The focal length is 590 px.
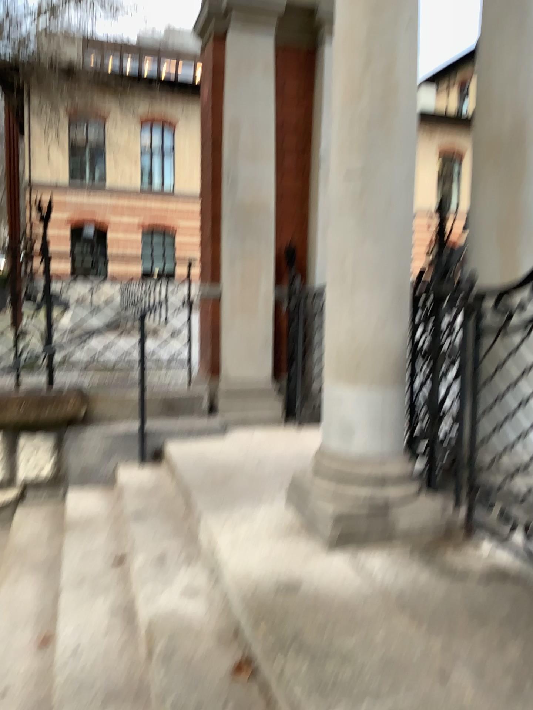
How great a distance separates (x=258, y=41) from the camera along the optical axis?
447 centimetres

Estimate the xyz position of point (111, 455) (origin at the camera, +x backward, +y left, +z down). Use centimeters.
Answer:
(-419, 110, 77)

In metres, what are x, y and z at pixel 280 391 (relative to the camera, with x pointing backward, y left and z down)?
(-4.95, -0.13, 0.37)

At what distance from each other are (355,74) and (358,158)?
0.34 meters

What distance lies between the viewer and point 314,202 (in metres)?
4.81

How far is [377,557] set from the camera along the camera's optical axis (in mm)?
2354

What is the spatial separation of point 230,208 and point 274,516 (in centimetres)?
260

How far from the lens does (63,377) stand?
4.39m

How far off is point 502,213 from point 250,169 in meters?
2.33

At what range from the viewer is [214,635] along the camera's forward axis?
6.75ft

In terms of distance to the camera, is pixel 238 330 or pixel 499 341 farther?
pixel 238 330

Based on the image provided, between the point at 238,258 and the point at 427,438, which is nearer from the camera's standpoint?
the point at 427,438

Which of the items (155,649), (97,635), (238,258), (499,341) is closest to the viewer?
(155,649)

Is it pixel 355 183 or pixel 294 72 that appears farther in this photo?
pixel 294 72

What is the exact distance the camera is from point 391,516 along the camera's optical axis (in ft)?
8.41

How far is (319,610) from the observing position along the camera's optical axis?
196 cm

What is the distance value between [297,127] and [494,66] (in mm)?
2346

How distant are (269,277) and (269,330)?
0.43 meters

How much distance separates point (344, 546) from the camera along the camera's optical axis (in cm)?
245

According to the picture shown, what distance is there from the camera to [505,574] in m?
2.25

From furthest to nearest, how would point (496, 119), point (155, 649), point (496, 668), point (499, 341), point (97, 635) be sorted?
point (496, 119), point (499, 341), point (97, 635), point (155, 649), point (496, 668)

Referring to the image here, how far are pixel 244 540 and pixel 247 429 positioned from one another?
1854 millimetres

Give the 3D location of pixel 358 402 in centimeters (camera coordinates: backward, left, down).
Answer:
(-256, -40, 24)
